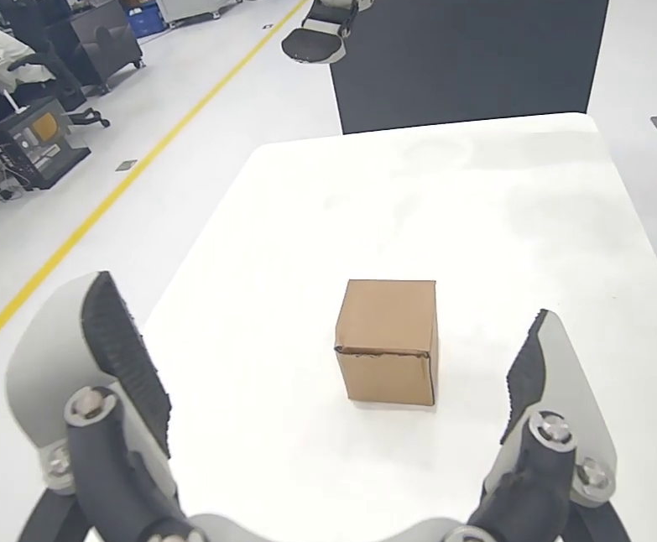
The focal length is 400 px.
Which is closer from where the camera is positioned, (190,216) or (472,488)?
(472,488)

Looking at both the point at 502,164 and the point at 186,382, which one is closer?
the point at 186,382

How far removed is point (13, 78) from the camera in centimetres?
267.9

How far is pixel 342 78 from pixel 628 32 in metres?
2.389

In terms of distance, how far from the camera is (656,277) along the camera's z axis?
1.320 ft

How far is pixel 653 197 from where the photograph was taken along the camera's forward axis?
1.431 metres

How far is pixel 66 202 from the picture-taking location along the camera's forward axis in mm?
2413

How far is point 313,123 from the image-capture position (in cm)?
241.8

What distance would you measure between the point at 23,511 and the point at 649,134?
2675mm

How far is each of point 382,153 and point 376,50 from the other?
64.0 centimetres

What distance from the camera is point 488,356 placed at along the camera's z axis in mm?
384

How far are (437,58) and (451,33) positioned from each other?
0.070 m

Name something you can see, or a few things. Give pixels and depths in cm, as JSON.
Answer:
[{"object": "carton", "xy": [388, 350], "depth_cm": 32.0}]

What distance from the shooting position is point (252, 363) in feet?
1.455

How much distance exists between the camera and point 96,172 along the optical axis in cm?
264.1

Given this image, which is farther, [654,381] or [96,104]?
[96,104]

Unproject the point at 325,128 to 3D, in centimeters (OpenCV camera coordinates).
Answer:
(-1.4, -81.6, 233.8)

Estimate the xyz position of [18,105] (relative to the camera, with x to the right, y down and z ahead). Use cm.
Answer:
(-220.1, -118.2, 276.9)
